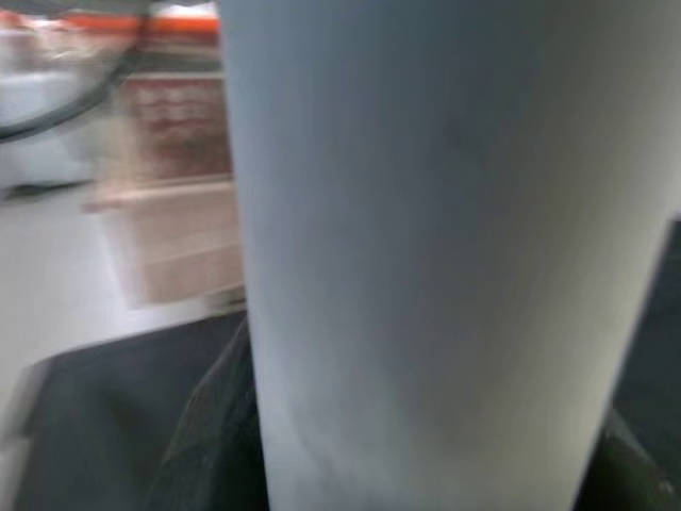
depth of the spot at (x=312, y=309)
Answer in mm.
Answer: It's roughly 57 mm from the lens.
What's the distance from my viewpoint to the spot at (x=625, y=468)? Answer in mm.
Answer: 63 mm from the camera.
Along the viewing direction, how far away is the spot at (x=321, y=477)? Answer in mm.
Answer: 60 mm.
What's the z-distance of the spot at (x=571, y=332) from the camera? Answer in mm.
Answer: It's about 54 mm away.
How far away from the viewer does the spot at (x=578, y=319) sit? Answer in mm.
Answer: Close to 53 mm.
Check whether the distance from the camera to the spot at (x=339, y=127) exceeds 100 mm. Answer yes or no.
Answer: no
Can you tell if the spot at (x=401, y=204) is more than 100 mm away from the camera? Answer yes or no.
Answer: no
